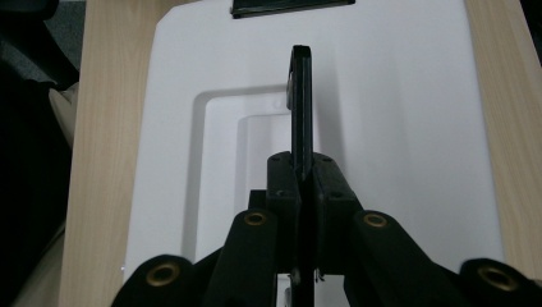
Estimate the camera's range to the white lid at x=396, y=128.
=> 0.118 m
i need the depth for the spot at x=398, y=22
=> 0.133 m
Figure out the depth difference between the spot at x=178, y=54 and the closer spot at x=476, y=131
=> 0.054 m
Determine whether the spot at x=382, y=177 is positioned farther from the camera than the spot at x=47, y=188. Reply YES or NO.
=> NO
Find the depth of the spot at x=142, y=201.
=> 0.134 m
